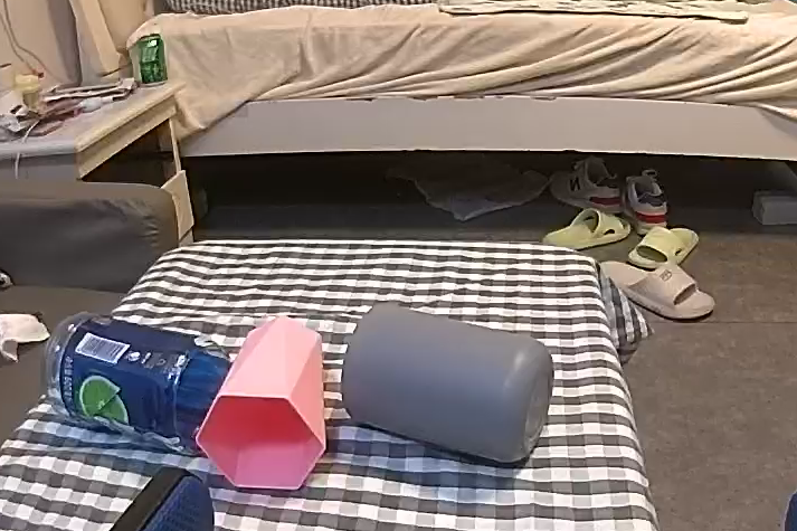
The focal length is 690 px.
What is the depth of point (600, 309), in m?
0.524
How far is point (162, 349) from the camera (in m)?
0.352
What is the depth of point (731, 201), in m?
2.022
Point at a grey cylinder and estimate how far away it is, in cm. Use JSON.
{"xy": [462, 387], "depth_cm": 34.9}
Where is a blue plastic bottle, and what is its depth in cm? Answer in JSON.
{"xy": [145, 382], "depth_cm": 33.9}
